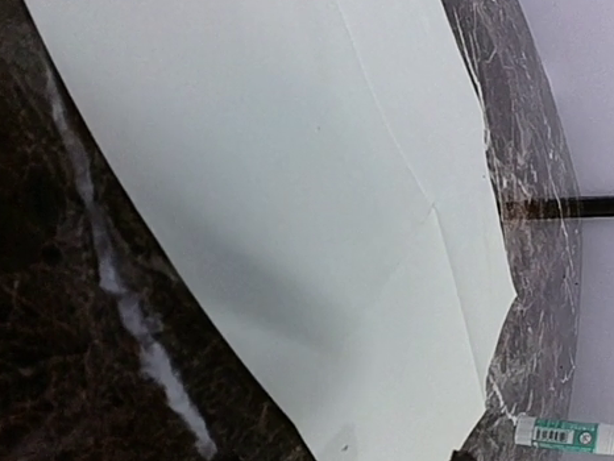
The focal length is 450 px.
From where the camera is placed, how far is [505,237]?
266 millimetres

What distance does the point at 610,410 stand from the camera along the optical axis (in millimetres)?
616

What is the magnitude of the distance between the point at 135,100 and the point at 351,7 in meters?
0.09

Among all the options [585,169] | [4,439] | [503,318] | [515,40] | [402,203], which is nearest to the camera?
[4,439]

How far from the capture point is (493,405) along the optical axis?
249 mm

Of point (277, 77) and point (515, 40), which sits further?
point (515, 40)

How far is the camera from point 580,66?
453 mm

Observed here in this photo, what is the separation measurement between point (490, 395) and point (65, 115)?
0.26 metres

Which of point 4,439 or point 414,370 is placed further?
point 414,370

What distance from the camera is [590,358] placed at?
0.67m

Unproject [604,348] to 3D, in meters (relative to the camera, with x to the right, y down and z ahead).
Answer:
(0.527, 0.212, 0.666)

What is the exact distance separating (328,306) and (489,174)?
0.16m

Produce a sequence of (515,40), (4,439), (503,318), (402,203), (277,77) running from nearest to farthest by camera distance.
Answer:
(4,439)
(277,77)
(402,203)
(503,318)
(515,40)

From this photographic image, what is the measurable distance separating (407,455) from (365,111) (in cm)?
12.9

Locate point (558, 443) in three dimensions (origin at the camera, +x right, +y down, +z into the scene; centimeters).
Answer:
(18.7, 16.1, 27.8)

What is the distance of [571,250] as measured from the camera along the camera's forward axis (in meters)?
0.56

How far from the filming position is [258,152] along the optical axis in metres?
0.10

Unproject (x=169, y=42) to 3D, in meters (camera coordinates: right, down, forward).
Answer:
(-0.029, -0.038, 0.085)

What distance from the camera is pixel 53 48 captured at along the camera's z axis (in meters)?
0.07

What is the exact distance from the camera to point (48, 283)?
66 millimetres

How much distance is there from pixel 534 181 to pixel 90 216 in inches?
14.13

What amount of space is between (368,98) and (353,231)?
0.04 m

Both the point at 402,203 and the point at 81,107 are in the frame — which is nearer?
the point at 81,107
